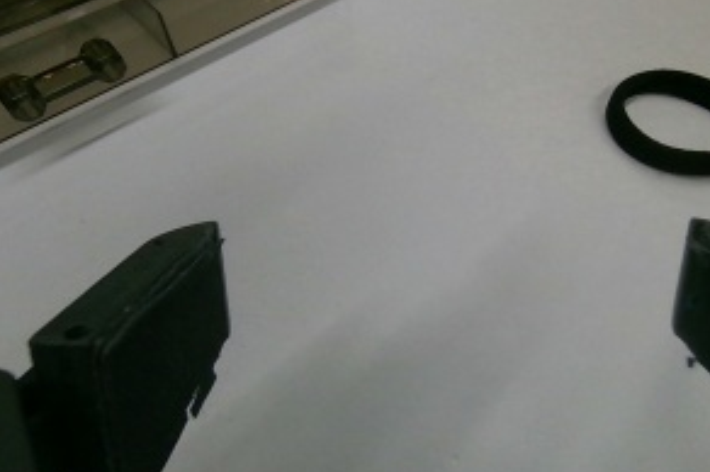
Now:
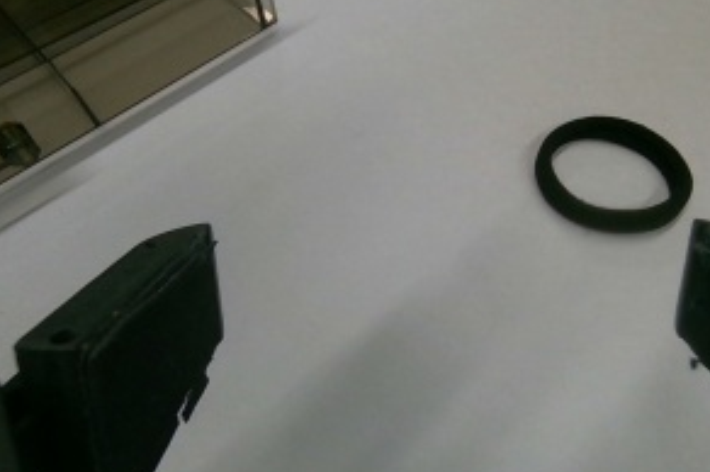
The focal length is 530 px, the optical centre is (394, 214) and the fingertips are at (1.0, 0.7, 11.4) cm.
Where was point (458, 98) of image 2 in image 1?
[526, 51]
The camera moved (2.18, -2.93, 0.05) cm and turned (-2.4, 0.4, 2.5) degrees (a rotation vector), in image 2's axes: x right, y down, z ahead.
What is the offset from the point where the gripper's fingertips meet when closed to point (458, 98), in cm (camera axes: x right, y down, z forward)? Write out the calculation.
In image 1: (526, 51)
Lens distortion: small
With the camera's turn undone = (526, 51) rotated by (2.4, -0.4, -2.5) degrees = (516, 21)
Parallax in y = 21 - 98 = -77 px
Pixels from centre = 21 - 214 = -193 px
Depth = (focal length * move down - pixels from centre * move ahead) / parallax = (530 * (-2.93) - (-193) * 0.05) / (-77) = (-1552.9 - (-9.65)) / (-77) = -1543.25 / (-77) = 20.0 cm
Right of the camera = (x - centre x) * depth / focal length = (458 - 394) * 20.0 / 530 = 2.4 cm
Down from the camera = (y - centre y) * depth / focal length = (98 - 214) * 20.0 / 530 = -4.4 cm
From the fingertips = (right, down, depth) - fingertips = (2.4, -4.4, 20.0) - (1.0, 0.7, 11.4) = (1.4, -5.1, 8.6) cm
Between the fingers? no
